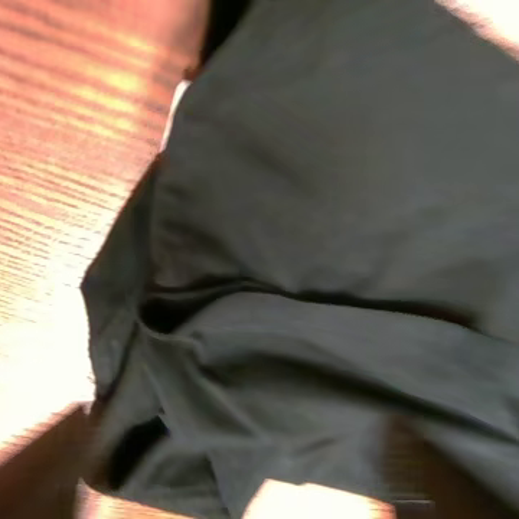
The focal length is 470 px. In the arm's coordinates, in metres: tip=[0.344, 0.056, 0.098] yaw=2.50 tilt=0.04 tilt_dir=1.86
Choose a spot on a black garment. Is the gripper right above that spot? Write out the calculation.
Black garment: pixel (401, 257)
Where the gripper would land: (230, 223)
Error right in the picture ≈ 0.073 m
Error up in the picture ≈ -0.016 m
Picture right, in the arm's axes = (cos(yaw), sin(yaw)) = (cos(2.50), sin(2.50)) = (-0.801, 0.598)
Picture up, in the arm's axes = (-sin(yaw), cos(yaw)) = (-0.598, -0.801)
Move = error right × picture right + error up × picture up = 0.073 × (-0.801, 0.598) + (-0.016) × (-0.598, -0.801) = (-0.049, 0.056) m
Goal = tip + move = (0.344, 0.056) + (-0.049, 0.056) = (0.295, 0.112) m
Distance to move = √((-0.049)² + 0.056²) = 0.074 m
Lined up (within 0.02 m)? 0.074 ≥ 0.02, so no
